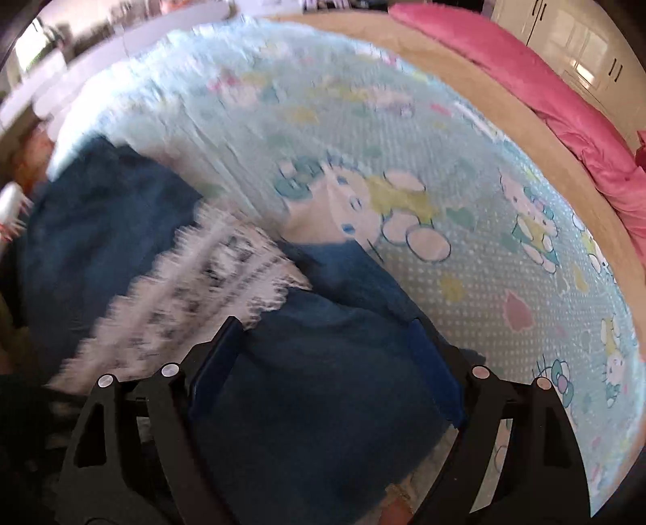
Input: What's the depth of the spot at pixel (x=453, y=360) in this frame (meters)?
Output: Depth: 0.077 m.
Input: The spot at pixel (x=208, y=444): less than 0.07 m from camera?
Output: No.
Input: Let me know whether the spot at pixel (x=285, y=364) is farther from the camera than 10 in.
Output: No.
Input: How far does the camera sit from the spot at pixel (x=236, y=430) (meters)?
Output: The spot at pixel (x=236, y=430) sits about 0.096 m away.
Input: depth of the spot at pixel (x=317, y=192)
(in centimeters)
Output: Maybe 17.6 cm.
